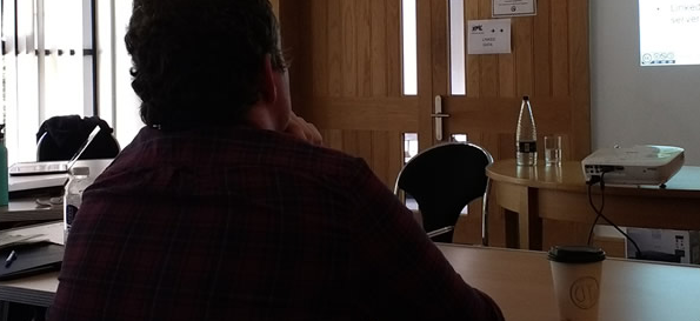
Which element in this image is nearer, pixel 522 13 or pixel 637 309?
pixel 637 309

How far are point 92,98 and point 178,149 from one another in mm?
5742

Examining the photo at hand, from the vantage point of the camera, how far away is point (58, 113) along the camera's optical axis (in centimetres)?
658

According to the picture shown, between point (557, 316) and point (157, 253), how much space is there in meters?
0.63

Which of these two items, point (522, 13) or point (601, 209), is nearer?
point (601, 209)

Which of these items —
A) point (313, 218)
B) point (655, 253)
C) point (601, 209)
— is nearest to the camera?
point (313, 218)

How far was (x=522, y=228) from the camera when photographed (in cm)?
313

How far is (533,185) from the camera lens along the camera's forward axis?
9.85 ft

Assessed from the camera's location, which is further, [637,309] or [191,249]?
[637,309]

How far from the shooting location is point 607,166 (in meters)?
2.84

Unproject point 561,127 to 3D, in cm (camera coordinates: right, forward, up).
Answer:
(108, 521, 17)

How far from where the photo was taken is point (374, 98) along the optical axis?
587 centimetres

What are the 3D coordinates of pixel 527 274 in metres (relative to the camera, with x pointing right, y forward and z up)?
(0.32, 1.86, -0.21)

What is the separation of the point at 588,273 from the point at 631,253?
351 cm

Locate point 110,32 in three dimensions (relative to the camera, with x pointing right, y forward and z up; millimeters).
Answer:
(-1583, 6808, 848)

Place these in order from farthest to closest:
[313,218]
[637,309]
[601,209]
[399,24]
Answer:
[399,24] → [601,209] → [637,309] → [313,218]

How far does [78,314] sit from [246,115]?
317mm

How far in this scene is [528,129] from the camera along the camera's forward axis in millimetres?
3756

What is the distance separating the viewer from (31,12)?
20.7ft

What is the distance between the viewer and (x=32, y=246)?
2.13m

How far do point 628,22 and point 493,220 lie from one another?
4.16 ft

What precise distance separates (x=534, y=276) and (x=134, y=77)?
840 mm

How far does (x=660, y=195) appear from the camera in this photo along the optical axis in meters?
2.81
